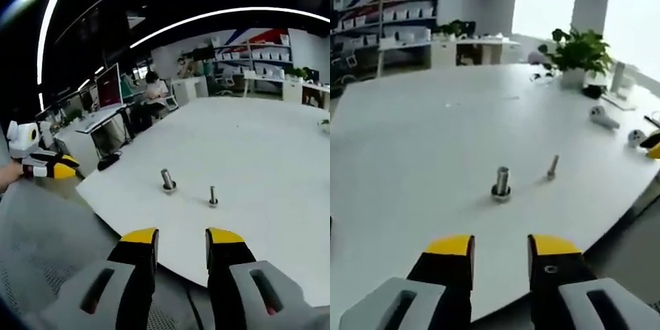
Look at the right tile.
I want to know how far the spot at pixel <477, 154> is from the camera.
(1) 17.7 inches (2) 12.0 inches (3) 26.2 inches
1
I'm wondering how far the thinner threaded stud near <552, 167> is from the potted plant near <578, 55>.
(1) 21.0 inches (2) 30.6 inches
2
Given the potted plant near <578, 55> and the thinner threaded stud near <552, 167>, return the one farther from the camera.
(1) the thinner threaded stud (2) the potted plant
2
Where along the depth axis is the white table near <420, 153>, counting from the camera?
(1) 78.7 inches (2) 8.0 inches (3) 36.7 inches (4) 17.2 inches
4
